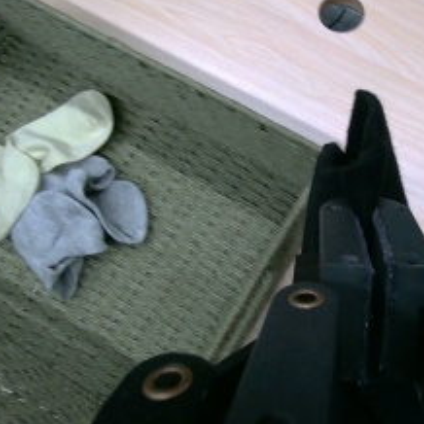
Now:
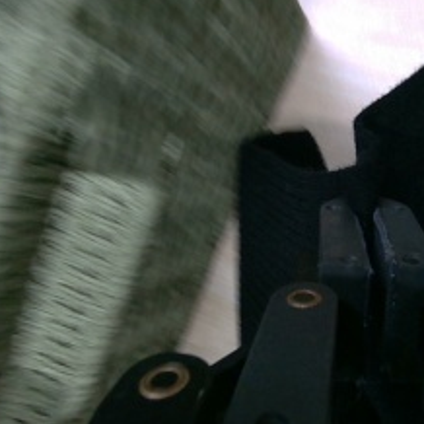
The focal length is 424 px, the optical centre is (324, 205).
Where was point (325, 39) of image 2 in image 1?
hidden
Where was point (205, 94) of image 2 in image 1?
[296, 239]
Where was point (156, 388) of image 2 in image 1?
on the gripper
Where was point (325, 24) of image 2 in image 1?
hidden
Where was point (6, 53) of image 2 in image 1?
[158, 180]
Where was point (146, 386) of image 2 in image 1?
on the gripper
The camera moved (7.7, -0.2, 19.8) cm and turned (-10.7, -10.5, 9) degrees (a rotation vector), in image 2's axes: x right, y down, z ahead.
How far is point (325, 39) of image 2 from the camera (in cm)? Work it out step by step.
Same point in image 1: hidden, so can't triangulate
Depth by eye ≈ 19.4 cm
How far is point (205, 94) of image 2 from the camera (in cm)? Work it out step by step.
Same point in image 1: (296, 239)
Lens distortion: small
With the camera's turn undone = (296, 239) rotated by (10.7, 10.5, -9) degrees = (373, 157)
Shift in x = 373 - 205 = 168 px
Pixels from centre = 373 - 324 = 49 px
Depth = (focal length × move right - pixels from centre × move ahead) / shift = (424 × 7.7 - 49 × 19.8) / 168 = (3264.8 - 970.2) / 168 = 2294.6 / 168 = 13.7 cm
